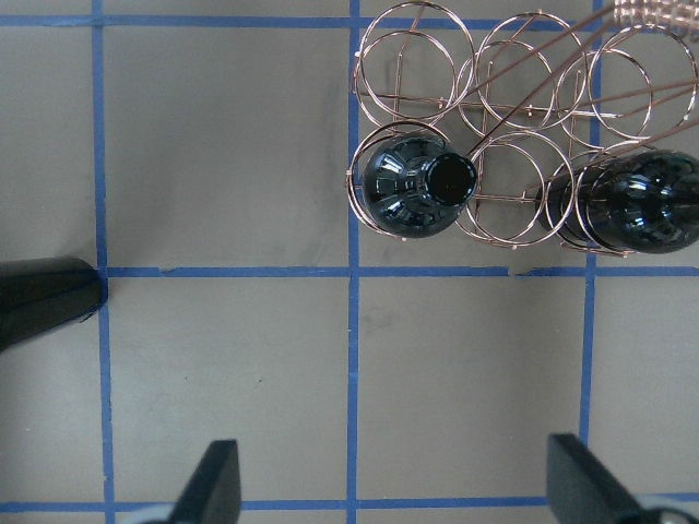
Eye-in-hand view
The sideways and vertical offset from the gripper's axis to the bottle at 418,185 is 0.9 in right and 3.4 in up.
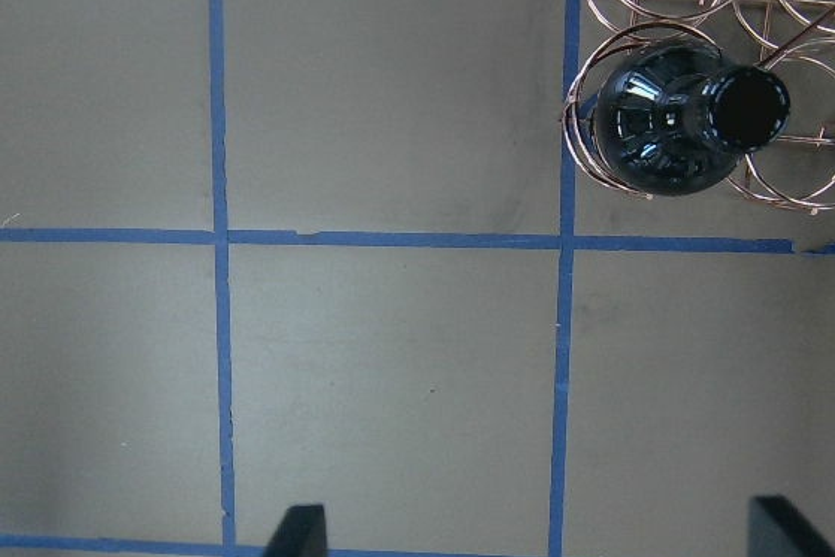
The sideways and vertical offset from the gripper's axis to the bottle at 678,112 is 2.6 in right and 4.0 in up.
